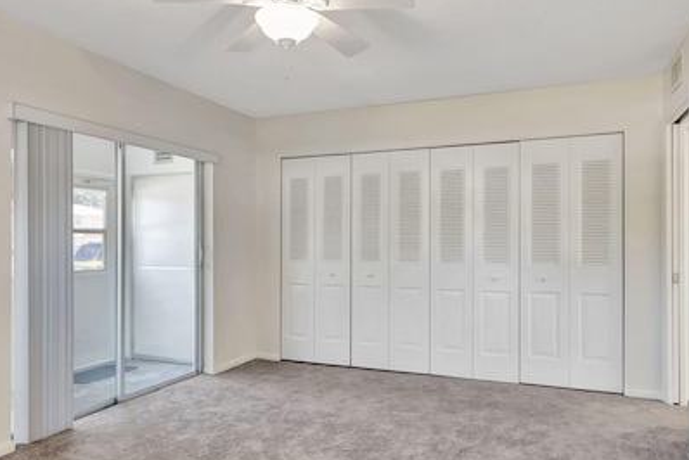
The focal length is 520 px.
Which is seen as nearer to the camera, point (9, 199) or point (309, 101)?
point (9, 199)

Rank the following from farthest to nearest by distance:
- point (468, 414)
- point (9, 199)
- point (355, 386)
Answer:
point (355, 386)
point (468, 414)
point (9, 199)

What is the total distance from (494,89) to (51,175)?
341 cm

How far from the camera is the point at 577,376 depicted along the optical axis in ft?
13.9

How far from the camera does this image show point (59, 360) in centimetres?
329

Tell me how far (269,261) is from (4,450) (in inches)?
113

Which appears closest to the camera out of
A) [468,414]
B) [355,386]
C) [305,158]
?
[468,414]

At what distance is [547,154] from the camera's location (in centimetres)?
435

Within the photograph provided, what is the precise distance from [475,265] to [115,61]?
10.7 feet

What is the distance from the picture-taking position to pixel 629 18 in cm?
298

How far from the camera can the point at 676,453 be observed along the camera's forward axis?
2.94 meters

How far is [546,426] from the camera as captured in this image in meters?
3.39

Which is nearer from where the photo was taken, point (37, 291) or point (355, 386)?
point (37, 291)

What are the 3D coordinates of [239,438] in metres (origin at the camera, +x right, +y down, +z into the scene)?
(-0.65, 1.29, 3.18)

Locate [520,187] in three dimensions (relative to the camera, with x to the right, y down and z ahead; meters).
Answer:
(1.49, -0.35, 4.44)

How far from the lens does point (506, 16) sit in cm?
293

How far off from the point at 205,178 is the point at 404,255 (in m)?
1.97

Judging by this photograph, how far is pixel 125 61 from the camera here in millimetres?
3709

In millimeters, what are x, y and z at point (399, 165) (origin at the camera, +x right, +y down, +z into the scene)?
(505, -599, 4868)

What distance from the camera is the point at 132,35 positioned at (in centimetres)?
322

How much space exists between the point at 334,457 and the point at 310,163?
303 centimetres

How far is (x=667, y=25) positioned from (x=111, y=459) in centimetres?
403
